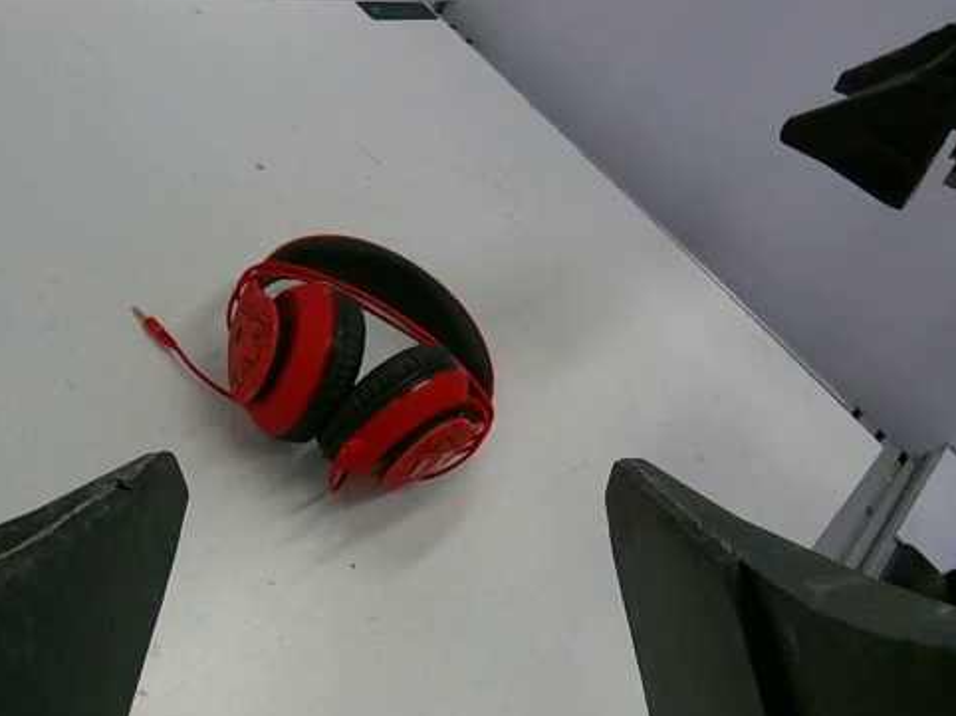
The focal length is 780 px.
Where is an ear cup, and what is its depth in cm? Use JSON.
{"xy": [419, 363], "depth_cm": 40.7}
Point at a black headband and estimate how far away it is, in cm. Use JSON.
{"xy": [369, 268], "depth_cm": 52.7}
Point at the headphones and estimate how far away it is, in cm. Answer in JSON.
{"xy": [405, 423], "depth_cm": 39.8}
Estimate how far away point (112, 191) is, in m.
0.52
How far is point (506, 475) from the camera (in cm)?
51.2
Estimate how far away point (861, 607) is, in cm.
7.4
